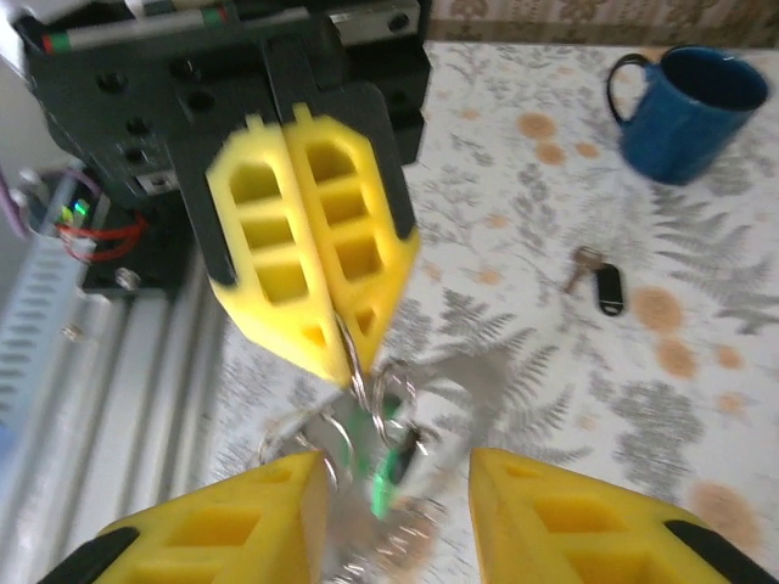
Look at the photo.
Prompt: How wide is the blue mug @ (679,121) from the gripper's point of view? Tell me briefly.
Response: 11.3 cm or so.

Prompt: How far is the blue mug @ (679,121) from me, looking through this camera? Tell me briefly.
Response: Maybe 38.0 cm.

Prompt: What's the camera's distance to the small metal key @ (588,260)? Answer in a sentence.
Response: The depth is 38.2 cm.

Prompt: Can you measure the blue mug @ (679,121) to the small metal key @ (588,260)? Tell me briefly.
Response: About 13.5 cm, straight-line.

